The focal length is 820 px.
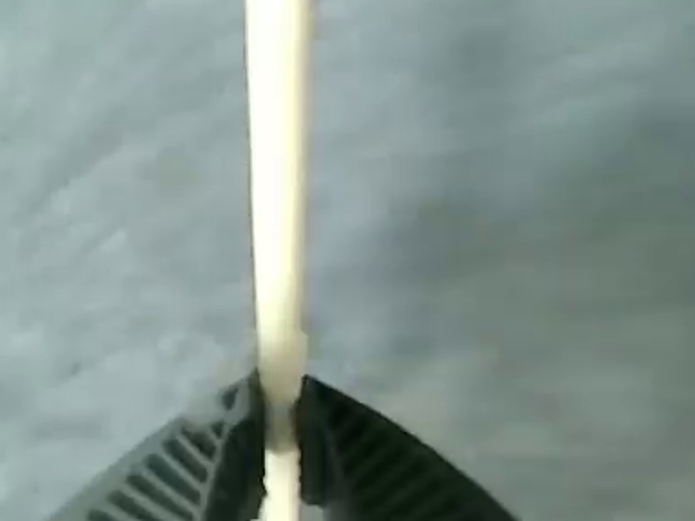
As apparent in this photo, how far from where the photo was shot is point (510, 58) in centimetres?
13.3

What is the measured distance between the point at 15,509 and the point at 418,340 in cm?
10.6

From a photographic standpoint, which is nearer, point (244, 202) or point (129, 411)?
point (244, 202)

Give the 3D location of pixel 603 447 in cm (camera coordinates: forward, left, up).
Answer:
(17.7, -5.5, -4.0)

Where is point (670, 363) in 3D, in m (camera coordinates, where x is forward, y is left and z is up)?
(0.165, -0.064, -0.021)

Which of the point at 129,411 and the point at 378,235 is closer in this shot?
the point at 378,235

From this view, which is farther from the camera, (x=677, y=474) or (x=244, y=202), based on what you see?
(x=677, y=474)

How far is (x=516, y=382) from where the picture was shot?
169 millimetres

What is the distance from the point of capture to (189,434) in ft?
0.354

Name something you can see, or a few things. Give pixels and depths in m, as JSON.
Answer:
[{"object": "wooden chopstick", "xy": [274, 108], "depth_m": 0.093}]

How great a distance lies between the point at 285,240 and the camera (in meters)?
0.105

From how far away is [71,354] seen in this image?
0.553 ft

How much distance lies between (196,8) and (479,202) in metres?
0.059

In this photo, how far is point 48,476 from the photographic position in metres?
0.186

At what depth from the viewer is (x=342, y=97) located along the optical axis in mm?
137

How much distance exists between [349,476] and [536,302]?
0.069m

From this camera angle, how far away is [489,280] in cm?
15.6

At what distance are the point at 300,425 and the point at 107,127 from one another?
0.062 m
